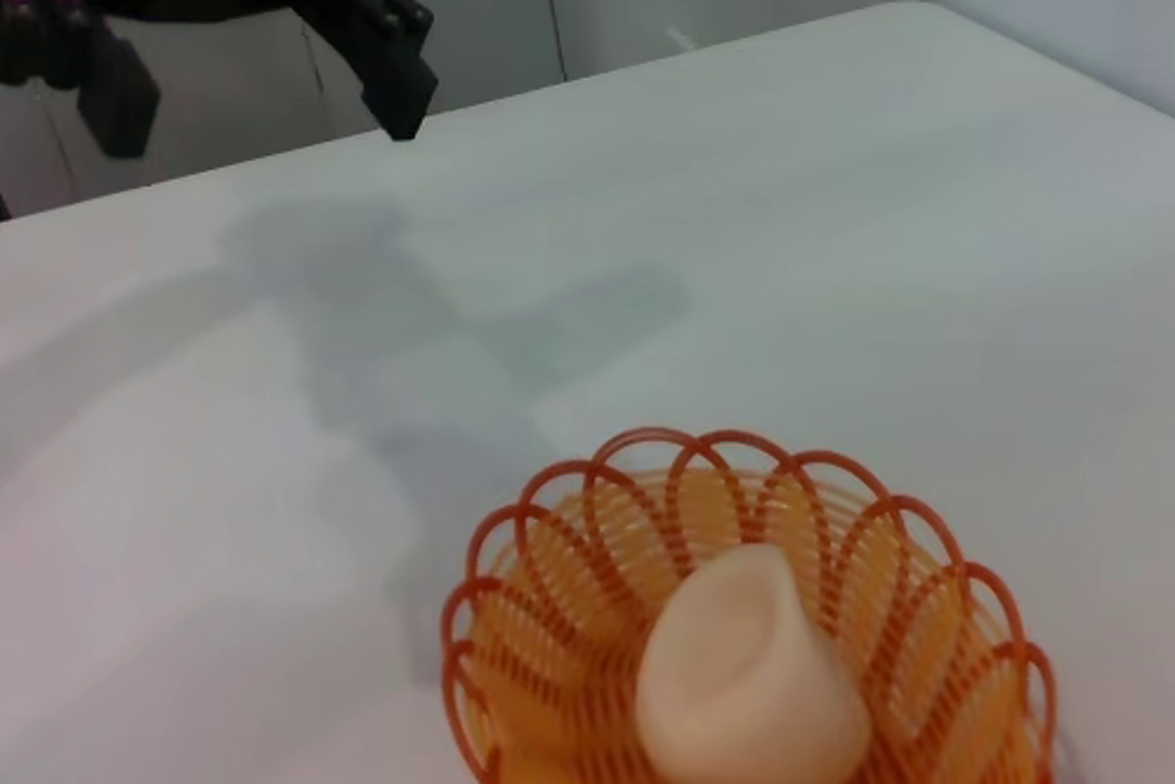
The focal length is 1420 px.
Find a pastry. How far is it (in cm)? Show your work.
Position in the image: (751, 693)
Edge pixels: (644, 752), (830, 644)
Size in pixels = sqrt((830 - 644)^2 + (752 - 644)^2) = 215 px
Physical size: about 5.2 cm
Depth = focal length * physical size / size in pixels = 1420 * 5.2 / 215 = 34.3 cm
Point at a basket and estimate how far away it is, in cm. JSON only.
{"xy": [546, 608], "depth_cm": 39.6}
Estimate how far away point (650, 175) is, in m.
0.712
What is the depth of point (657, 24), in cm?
156.2
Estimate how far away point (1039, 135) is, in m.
0.718
